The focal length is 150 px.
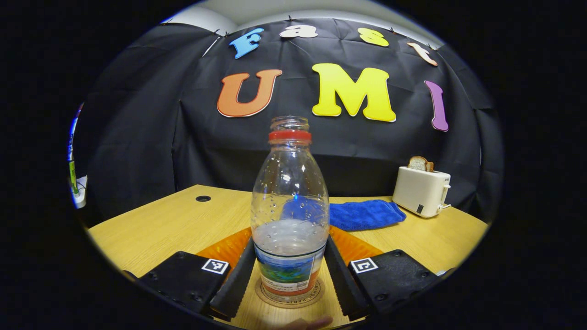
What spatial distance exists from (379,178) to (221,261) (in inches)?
21.62

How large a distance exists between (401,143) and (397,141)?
0.020 metres

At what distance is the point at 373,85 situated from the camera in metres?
0.426

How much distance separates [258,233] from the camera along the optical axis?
8.9 centimetres

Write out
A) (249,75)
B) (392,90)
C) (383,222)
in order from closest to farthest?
1. (383,222)
2. (392,90)
3. (249,75)

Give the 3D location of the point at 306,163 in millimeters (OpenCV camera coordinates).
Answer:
(9, -3, 93)

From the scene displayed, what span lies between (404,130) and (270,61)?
0.660 meters

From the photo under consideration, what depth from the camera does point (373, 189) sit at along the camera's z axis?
489 mm

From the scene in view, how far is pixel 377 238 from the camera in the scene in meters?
0.226

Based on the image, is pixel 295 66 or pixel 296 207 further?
pixel 295 66

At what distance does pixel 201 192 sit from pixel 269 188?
495 mm

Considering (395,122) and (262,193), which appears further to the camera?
(395,122)

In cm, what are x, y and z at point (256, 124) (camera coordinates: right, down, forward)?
(-13.1, -17.7, 49.9)

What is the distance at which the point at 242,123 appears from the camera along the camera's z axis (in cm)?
50.6

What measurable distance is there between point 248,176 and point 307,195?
47.5 centimetres

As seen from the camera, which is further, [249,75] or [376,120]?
[249,75]

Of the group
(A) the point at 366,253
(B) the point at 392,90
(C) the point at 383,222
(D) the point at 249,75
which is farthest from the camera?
(D) the point at 249,75

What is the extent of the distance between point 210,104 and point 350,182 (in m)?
0.683

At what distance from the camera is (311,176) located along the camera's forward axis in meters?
0.092

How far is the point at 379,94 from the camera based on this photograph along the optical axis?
1.400ft

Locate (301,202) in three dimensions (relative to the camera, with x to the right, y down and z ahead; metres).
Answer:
(0.006, 0.024, 0.086)

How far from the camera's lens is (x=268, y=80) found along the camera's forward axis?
1.615ft

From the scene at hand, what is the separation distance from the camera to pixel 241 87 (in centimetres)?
50.8
